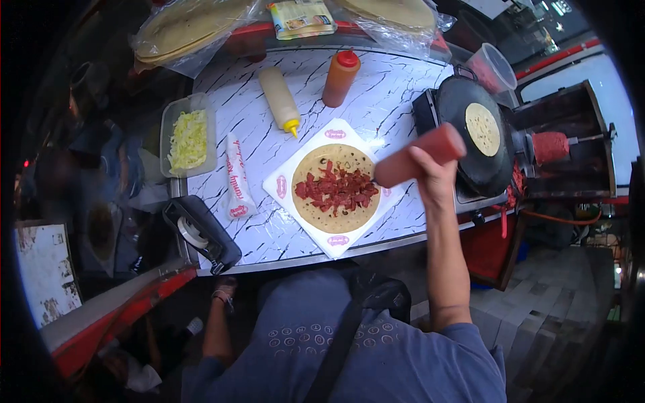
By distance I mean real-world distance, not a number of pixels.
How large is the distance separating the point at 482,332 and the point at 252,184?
6.510 ft

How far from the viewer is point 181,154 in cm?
39.1

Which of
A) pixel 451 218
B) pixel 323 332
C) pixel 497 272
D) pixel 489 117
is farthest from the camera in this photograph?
pixel 497 272

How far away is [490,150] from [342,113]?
432 mm

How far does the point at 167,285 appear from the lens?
0.306 metres

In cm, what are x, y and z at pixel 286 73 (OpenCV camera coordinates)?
(-12.3, -37.7, 47.6)

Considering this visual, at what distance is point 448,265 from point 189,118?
681mm

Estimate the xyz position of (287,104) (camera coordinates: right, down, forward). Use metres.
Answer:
(-0.101, -0.245, 0.433)

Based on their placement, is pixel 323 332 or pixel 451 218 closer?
pixel 323 332

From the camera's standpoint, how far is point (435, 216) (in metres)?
0.338

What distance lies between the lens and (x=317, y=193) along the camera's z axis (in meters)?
0.488

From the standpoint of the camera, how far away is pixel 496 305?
1182mm

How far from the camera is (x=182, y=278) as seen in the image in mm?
370

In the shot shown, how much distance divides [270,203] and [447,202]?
15.05 inches

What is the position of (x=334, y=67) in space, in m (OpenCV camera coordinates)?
(0.009, -0.285, 0.345)

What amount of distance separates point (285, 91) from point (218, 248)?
397 millimetres

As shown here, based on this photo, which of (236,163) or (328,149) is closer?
(236,163)

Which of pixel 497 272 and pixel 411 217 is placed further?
pixel 497 272

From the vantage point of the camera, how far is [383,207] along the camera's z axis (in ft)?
1.717

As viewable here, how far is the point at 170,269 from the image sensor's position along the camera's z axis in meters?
0.349

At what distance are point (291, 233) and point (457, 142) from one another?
0.400 m

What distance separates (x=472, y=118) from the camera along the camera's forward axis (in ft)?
1.365

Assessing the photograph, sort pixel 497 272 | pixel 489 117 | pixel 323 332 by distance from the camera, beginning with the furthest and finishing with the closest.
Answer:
pixel 497 272
pixel 489 117
pixel 323 332
